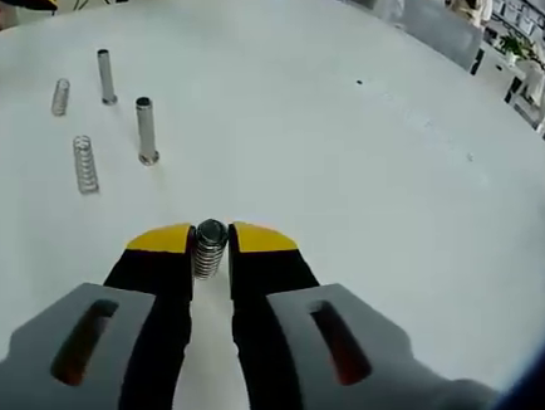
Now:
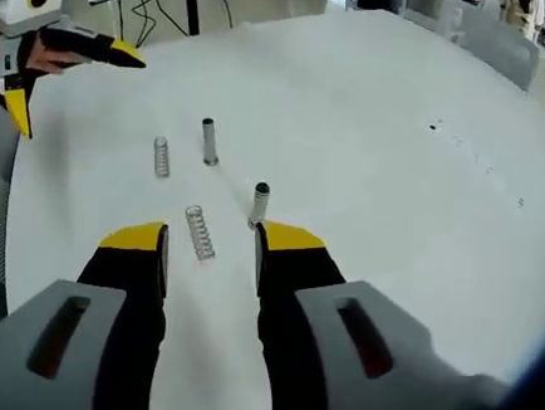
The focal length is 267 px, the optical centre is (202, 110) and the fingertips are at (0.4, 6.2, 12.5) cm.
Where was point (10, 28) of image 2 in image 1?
out of view
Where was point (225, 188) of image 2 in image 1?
[120, 126]
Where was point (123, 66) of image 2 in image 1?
[36, 9]
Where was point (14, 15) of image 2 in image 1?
out of view
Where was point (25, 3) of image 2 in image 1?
out of view
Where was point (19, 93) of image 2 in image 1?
out of view
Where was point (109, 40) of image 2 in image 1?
out of view
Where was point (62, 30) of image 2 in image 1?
out of view
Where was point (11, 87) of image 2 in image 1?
out of view
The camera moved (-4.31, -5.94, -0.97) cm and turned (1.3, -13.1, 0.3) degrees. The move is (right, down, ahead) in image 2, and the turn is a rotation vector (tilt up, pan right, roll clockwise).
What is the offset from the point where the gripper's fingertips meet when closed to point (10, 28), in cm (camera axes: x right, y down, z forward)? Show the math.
Match in image 1: out of view, so can't triangulate
Depth ≈ 21.4 cm
Right of the camera ≈ -19.8 cm
Down from the camera ≈ -8.5 cm
From the fingertips = (right, down, depth) − fingertips = (-19.8, -8.5, 21.4) − (0.4, 6.2, 12.5) = (-20.2, -14.7, 8.9) cm
Between the fingers? no
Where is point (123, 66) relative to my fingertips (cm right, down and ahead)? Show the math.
Match in image 1: (36, 9)
Lens distortion: too large to triangulate
Depth ≈ 29.7 cm
Right of the camera ≈ -9.1 cm
Down from the camera ≈ -5.2 cm
From the fingertips = (right, down, depth) − fingertips = (-9.1, -5.2, 29.7) − (0.4, 6.2, 12.5) = (-9.5, -11.4, 17.2) cm
Between the fingers? no
